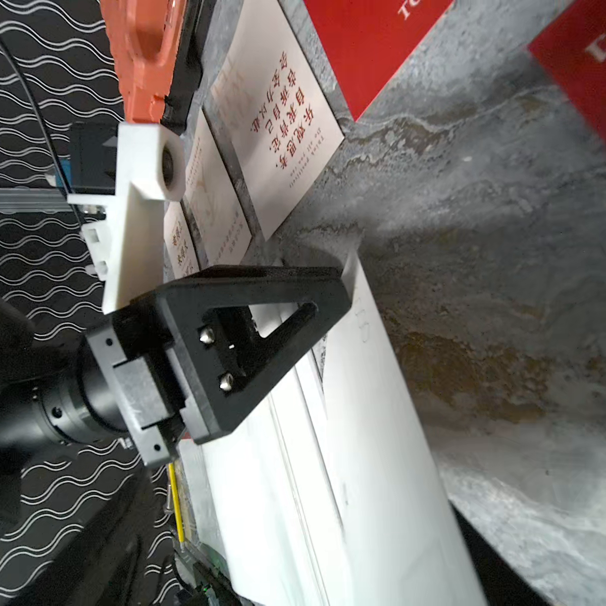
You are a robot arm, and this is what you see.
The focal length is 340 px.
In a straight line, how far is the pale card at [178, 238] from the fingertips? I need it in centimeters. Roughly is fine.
Distance is 39 centimeters.

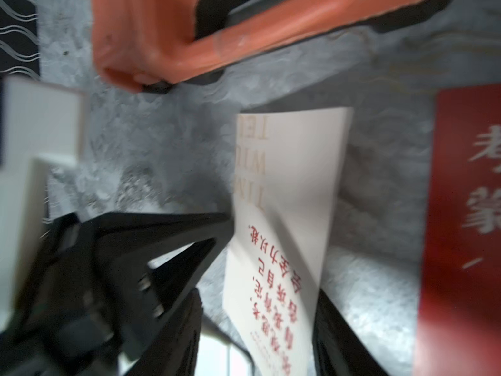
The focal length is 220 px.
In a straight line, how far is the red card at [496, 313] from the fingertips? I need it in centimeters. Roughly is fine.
Distance is 9 centimeters.

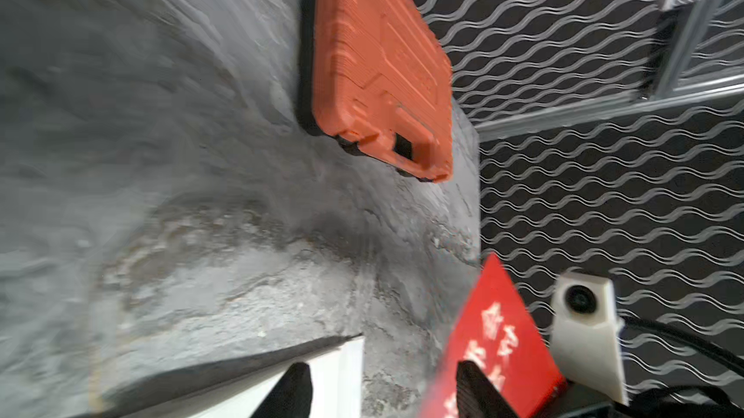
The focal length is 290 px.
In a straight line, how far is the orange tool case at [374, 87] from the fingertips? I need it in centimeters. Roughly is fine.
Distance is 24 centimeters.

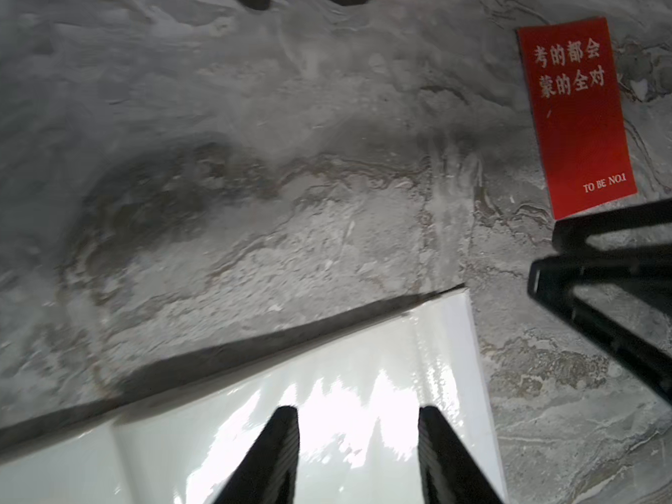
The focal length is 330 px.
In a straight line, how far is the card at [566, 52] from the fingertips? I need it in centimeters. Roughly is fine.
Distance is 31 centimeters.

